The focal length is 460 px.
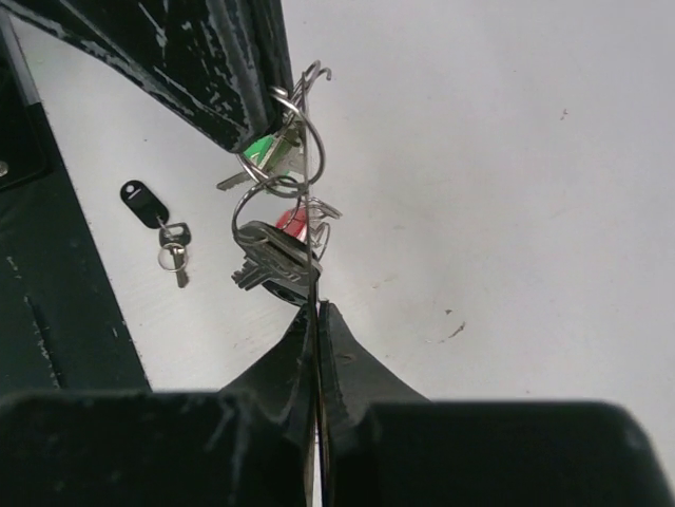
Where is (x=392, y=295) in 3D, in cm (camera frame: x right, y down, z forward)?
(4.3, 3.3, 36.2)

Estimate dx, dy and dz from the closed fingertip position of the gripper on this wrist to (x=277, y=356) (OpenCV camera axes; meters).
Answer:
(-0.006, 0.003, -0.053)

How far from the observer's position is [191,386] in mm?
340

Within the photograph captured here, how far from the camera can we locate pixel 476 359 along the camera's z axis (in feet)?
1.170

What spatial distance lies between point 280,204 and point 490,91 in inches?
8.29

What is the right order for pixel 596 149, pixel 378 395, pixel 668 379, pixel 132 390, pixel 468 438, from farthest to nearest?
pixel 596 149 → pixel 668 379 → pixel 132 390 → pixel 378 395 → pixel 468 438

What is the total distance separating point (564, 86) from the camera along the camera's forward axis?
0.409m

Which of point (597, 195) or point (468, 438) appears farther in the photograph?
point (597, 195)

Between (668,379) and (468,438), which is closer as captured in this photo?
(468,438)

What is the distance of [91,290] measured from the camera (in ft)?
1.147

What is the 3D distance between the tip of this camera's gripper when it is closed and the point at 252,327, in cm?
21.5

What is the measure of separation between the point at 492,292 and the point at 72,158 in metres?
0.361

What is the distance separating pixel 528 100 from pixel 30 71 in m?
0.434

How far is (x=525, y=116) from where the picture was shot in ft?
1.313

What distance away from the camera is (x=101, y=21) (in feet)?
0.232

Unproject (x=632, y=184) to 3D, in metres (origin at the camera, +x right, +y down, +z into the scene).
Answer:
(0.250, -0.059, 0.393)

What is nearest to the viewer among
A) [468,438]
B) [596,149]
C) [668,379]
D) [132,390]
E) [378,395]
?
[468,438]

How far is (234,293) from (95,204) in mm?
136

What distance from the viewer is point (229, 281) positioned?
35.7 cm

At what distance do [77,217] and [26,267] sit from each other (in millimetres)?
55

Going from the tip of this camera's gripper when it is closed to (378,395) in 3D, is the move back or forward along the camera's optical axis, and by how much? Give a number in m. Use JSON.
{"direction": "back", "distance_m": 0.073}

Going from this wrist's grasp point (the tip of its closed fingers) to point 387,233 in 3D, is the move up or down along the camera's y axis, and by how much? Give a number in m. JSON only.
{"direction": "up", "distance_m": 0.035}

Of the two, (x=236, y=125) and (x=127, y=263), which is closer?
(x=236, y=125)

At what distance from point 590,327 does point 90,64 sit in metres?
0.471

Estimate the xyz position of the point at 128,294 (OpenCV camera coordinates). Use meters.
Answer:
(-0.165, 0.032, 0.351)

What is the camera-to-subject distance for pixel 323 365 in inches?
3.64

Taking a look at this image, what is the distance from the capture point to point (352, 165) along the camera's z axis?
0.382m
